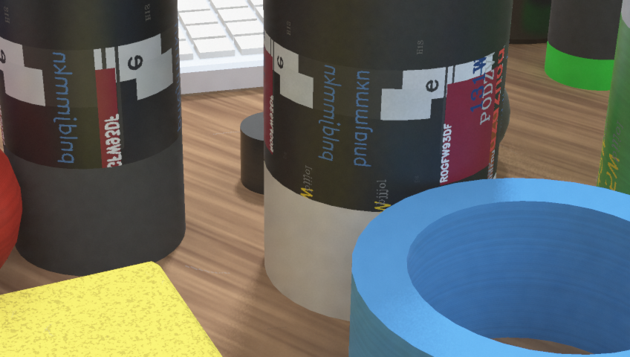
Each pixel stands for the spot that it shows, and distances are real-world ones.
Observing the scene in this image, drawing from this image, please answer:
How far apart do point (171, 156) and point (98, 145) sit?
0.030m

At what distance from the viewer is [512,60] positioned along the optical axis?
578 millimetres

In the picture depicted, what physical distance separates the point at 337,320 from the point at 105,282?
77mm

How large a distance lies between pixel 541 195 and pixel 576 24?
205mm

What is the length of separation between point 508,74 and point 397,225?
0.245 m

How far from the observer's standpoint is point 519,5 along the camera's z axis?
584mm

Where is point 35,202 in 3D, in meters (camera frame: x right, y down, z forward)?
(-0.091, 0.008, 0.391)

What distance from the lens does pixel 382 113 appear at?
0.344 meters

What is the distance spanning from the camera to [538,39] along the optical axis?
59.3cm

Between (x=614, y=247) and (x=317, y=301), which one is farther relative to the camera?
(x=317, y=301)

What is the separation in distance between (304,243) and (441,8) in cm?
8.8

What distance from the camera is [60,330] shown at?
323 millimetres

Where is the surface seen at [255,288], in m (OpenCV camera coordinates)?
(-0.020, 0.036, 0.394)

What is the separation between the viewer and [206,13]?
581 mm

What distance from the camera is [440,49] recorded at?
337 millimetres

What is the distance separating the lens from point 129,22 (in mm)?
364

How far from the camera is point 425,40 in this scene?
33.4 cm

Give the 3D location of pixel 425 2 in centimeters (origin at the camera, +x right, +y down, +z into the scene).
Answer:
(3.0, -4.8, 32.9)

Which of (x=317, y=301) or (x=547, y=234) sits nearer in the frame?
(x=547, y=234)

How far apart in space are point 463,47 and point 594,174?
0.152m
